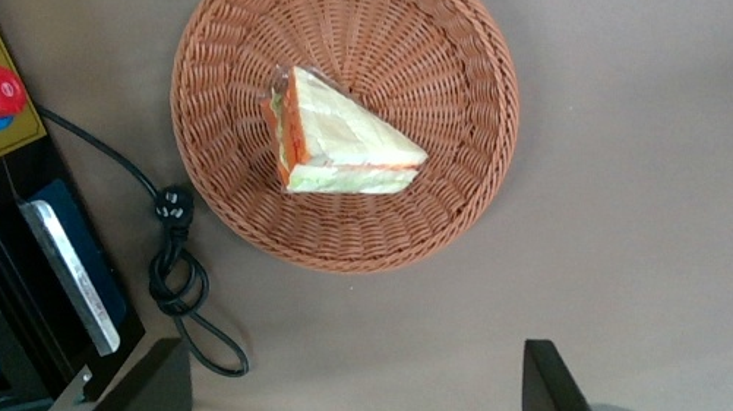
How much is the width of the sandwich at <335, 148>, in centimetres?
I'd estimate 13.7 cm.

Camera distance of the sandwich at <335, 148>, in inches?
It's roughly 16.8 in from the lens.

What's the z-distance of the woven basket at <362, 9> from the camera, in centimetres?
About 48.8 cm from the camera.

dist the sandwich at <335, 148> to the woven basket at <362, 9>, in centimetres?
That's roughly 13.7 cm.

